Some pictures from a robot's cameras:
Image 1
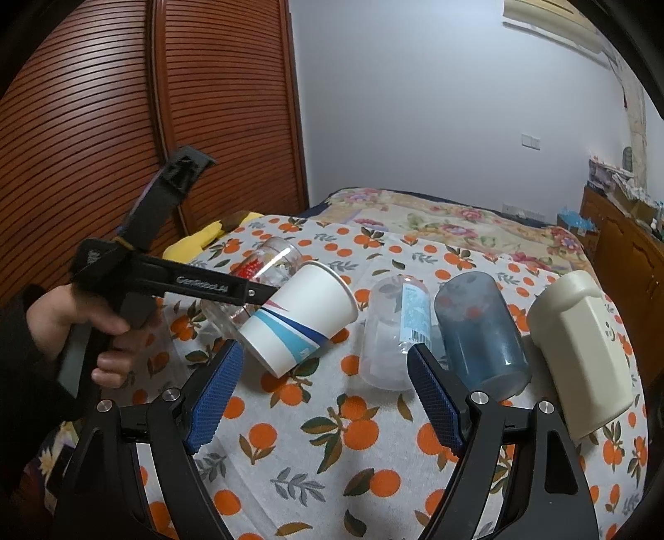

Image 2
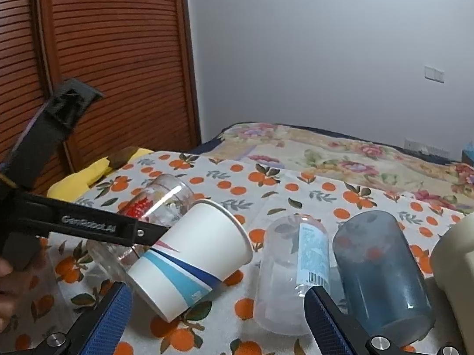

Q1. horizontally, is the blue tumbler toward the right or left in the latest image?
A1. right

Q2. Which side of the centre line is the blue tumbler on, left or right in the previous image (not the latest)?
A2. right

